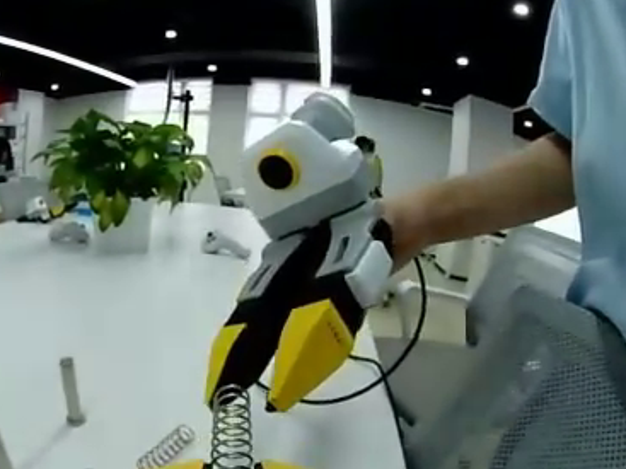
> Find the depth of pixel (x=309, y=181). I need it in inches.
Estimated at 8.3 in.
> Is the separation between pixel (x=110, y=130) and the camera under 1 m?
yes
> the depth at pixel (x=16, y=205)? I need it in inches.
Somewhere near 43.0 in.
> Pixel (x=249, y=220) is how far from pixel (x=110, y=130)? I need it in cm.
Somewhere around 86.8 cm.
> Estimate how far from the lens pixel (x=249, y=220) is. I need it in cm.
Roughly 150.9 cm.
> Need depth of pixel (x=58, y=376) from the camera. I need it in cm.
It's 25.7 cm away.
